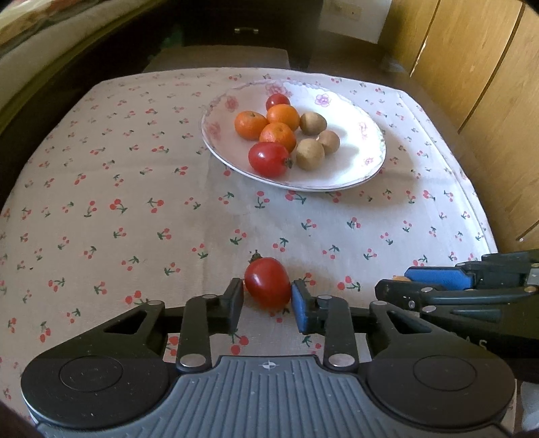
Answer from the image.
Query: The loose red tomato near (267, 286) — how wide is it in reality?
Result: about 2.6 cm
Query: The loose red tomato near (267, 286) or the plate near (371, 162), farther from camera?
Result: the plate
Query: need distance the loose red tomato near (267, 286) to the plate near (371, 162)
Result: about 15.6 cm
